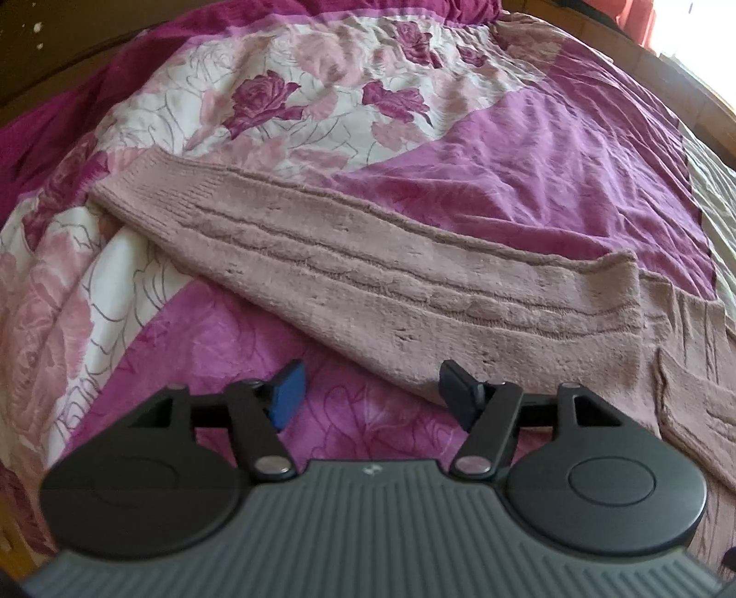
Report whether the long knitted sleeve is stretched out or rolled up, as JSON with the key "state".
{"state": "stretched out"}
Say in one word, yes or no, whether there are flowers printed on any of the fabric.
Yes.
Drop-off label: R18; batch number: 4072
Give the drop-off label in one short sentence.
The drop-off label is R18.
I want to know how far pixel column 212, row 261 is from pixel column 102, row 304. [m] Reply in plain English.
A straight line from pixel column 212, row 261 to pixel column 102, row 304 would be 0.074 m long.
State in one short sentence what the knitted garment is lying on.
The knitted garment is lying on a floral bedspread.
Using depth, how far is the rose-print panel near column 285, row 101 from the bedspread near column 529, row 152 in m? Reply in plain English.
As the crow flies, the rose-print panel near column 285, row 101 to the bedspread near column 529, row 152 is 0.273 m.
